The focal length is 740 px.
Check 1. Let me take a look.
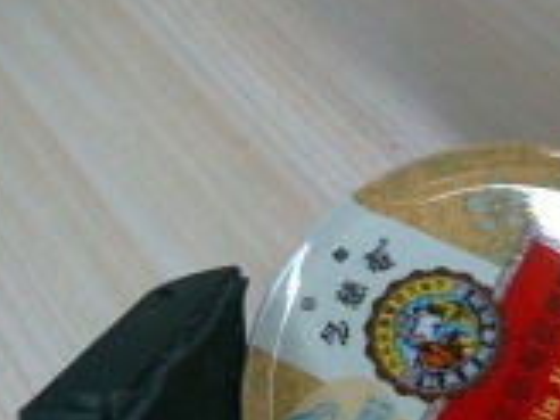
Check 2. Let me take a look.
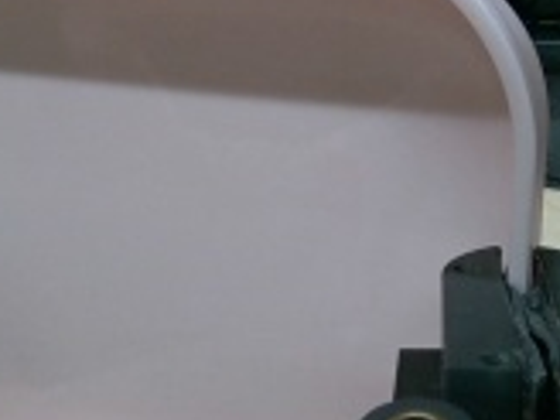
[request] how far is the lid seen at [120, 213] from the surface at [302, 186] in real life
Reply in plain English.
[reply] The direct distance between the surface at [302, 186] and the lid seen at [120, 213] works out to 56mm.
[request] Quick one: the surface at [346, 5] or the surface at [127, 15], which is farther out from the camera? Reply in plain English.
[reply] Given the surface at [127, 15] and the surface at [346, 5], the farther one from the lens is the surface at [127, 15].
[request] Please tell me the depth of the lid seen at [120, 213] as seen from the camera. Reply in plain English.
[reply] The camera sees the lid seen at [120, 213] at a depth of 187mm.
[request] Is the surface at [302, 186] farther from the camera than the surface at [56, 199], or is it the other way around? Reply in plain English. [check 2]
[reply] As for the surface at [302, 186] and the surface at [56, 199], the farther away is the surface at [56, 199].
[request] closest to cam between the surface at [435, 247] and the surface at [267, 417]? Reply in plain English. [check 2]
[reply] Between the surface at [435, 247] and the surface at [267, 417], the one that comes first in depth is the surface at [435, 247].
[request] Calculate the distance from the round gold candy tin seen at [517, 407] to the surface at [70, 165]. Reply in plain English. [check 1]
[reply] The distance separating the round gold candy tin seen at [517, 407] and the surface at [70, 165] is roughly 101mm.
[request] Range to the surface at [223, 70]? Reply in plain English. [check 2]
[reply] Along the camera's viewing axis, the surface at [223, 70] is 153mm out.
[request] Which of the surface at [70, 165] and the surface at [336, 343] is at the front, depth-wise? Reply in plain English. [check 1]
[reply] Measured from the camera, the closer of the surface at [70, 165] and the surface at [336, 343] is the surface at [336, 343].
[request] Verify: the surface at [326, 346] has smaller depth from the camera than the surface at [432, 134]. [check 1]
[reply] Yes.
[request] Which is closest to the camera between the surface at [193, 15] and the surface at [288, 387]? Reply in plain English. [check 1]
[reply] Weighing the surface at [193, 15] against the surface at [288, 387] for camera distance, the nearer is the surface at [288, 387].
